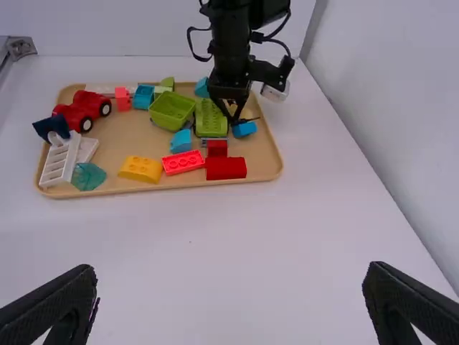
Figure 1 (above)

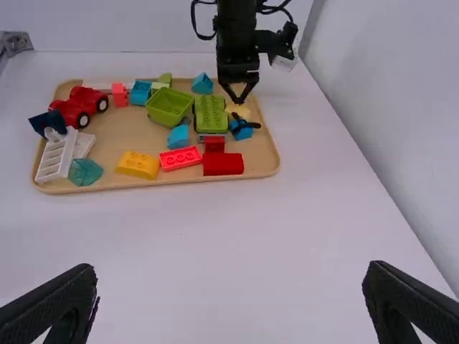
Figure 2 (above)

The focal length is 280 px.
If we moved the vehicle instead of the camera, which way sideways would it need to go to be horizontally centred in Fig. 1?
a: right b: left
a

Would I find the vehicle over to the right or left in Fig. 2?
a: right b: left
b

